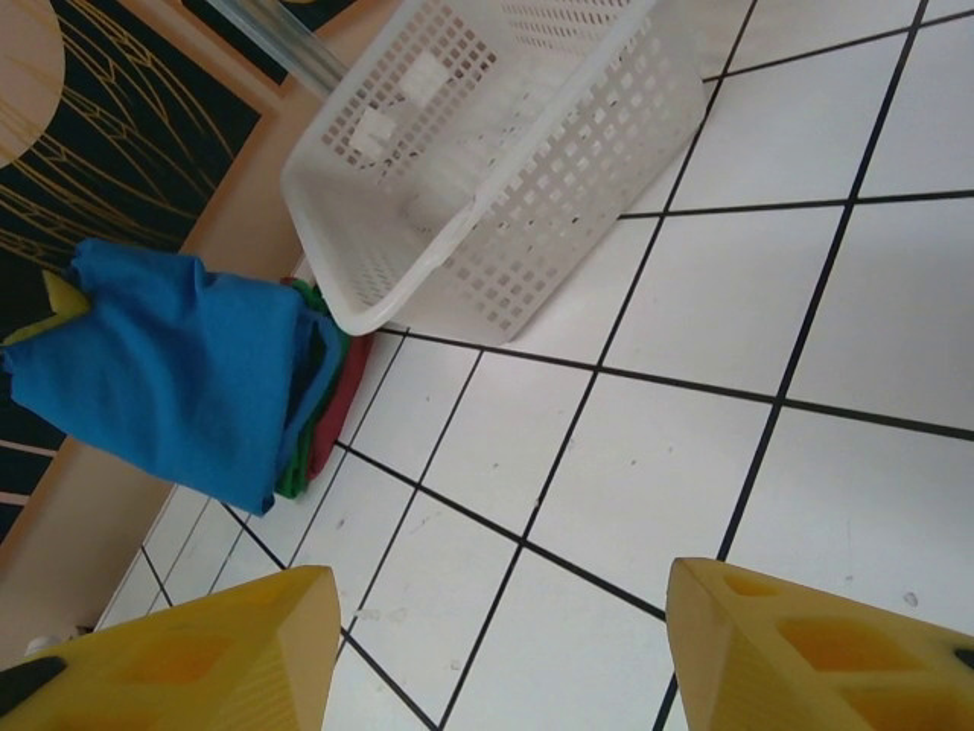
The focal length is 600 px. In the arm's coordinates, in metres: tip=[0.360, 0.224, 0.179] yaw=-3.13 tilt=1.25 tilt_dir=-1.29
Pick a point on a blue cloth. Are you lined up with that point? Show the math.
Blue cloth: at (184, 376)
Going straight down, the gripper lands at: (833, 728)
Offset right in the image ~ -0.325 m
Offset up in the image ~ 0.245 m
Image right, in the arm's axes = (cos(yaw), sin(yaw)) = (cos(-3.13), sin(-3.13)) = (-1.000, -0.012)
Image up, in the arm's axes = (-sin(yaw), cos(yaw)) = (0.012, -1.000)
Move = offset right * image right + offset up * image up = -0.325 * (-1.000, -0.012) + 0.245 * (0.012, -1.000) = (0.328, -0.241) m
New position = tip + move = (0.360, 0.224) + (0.328, -0.241) = (0.688, -0.017) m
Distance to move = sqrt(0.328**2 + (-0.241)**2) = 0.407 m
Lined up (within 0.02 m)? 0.407 >= 0.02, so no
